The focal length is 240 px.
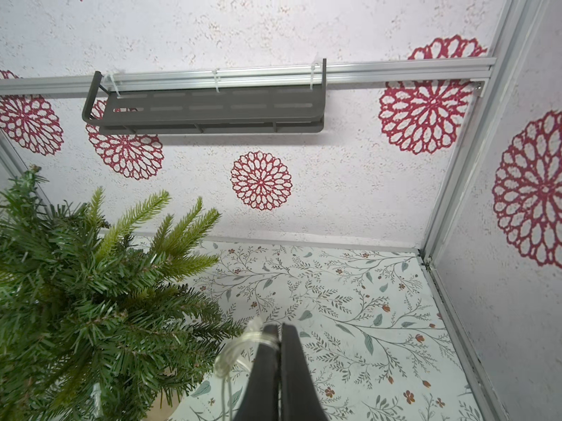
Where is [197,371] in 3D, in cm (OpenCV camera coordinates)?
(-9.9, 17.7, 28.1)

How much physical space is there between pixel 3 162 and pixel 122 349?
820 mm

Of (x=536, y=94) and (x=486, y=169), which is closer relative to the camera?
(x=536, y=94)

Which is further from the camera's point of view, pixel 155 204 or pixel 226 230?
pixel 226 230

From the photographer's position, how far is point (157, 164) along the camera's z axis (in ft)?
2.157

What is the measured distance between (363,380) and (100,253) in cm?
43.8

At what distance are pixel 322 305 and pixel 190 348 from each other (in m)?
0.330

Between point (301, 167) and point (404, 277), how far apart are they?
356 mm

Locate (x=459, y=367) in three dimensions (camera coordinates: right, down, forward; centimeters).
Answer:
(31.4, 25.7, 42.0)

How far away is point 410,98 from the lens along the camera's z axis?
479 millimetres

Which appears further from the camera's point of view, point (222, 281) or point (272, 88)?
point (222, 281)

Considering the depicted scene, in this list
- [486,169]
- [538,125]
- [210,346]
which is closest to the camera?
[210,346]

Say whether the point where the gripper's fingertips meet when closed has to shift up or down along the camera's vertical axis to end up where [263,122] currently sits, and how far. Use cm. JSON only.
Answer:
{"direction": "up", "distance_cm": 21.8}

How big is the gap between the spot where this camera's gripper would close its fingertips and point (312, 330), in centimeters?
43.6

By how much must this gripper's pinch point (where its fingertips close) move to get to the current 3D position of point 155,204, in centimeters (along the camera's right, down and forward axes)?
(-13.9, -5.6, 16.3)

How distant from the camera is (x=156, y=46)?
0.491 m

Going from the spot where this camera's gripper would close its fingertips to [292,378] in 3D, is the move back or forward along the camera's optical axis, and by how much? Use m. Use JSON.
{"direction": "back", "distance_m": 0.028}

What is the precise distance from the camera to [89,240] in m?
0.244

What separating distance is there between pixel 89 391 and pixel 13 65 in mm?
741

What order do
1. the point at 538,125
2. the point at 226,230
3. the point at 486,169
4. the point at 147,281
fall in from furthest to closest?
the point at 226,230
the point at 486,169
the point at 538,125
the point at 147,281

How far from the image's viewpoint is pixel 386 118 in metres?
0.508

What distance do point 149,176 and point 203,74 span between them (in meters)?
0.345

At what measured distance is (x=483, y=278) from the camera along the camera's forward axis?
469 mm

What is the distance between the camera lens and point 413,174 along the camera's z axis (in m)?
0.567

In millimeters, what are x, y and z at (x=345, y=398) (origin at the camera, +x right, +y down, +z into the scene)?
(107, 291, 396)

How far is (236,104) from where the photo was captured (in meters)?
0.478

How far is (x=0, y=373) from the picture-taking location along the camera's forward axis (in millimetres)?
190
